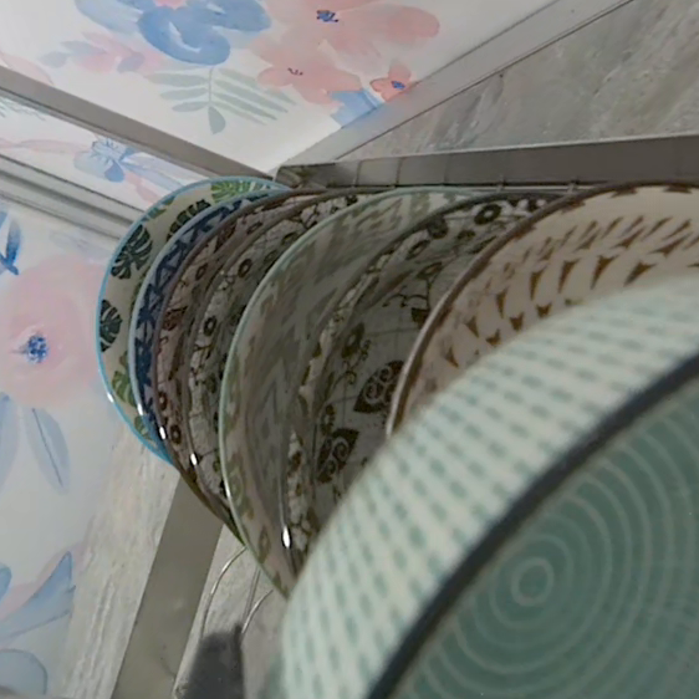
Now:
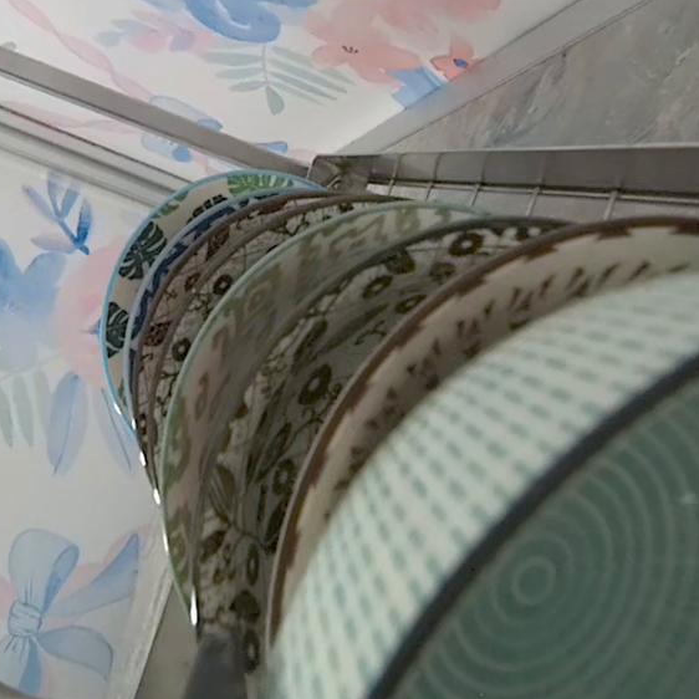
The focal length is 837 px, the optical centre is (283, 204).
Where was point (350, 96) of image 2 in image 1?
[290, 115]
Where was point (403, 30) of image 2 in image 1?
[347, 54]
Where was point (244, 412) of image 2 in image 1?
[318, 352]
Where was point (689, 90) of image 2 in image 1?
[617, 104]
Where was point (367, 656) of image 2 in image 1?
on the gripper
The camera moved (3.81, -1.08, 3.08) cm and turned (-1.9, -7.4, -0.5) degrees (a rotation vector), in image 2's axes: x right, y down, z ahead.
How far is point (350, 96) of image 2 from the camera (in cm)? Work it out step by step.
Same point in image 1: (290, 115)
Lens distortion: small
Corrected for the turn = (290, 115) rotated by (1.9, 7.4, 0.5) degrees = (400, 86)
Disparity in x = 400 - 350 = 50 px
Pixels from centre = 400 - 283 = 117 px
Depth = (focal length * move right - pixels from centre * move ahead) / disparity = (837 * 3.81 - 117 * 3.08) / 50 = (3188.97 - 360.36) / 50 = 2828.61 / 50 = 56.6 cm
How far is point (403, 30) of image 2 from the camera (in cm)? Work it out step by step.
Same point in image 1: (347, 54)
Lens distortion: small, but non-square pixels can throw off triangulation
Depth by eye: about 46.9 cm
